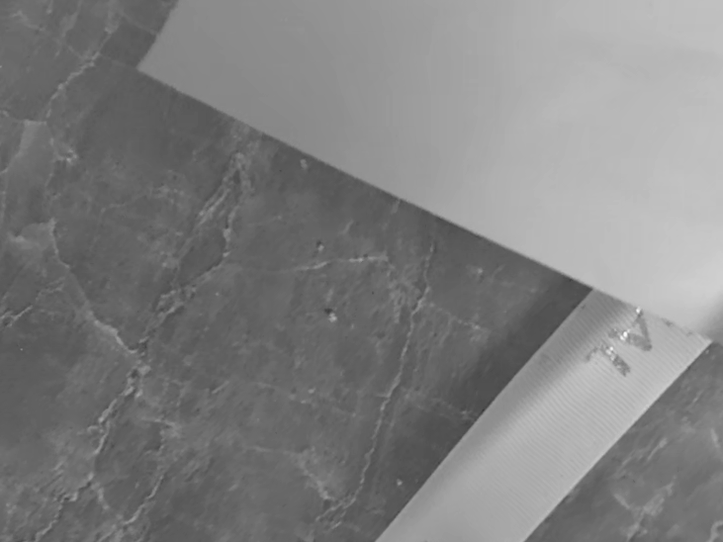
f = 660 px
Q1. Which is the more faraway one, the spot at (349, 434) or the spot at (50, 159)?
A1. The spot at (50, 159).

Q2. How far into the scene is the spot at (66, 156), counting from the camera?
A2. 21.0 cm.

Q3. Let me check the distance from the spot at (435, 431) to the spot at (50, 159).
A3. 12.1 cm.

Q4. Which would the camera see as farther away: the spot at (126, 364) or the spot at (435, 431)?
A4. The spot at (126, 364).

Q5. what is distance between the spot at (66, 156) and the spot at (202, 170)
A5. 4.0 cm.

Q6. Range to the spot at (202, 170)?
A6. 19.0 cm.

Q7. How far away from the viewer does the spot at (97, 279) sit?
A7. 20.4 cm.

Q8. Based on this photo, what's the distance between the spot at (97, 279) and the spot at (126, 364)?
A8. 2.2 cm.

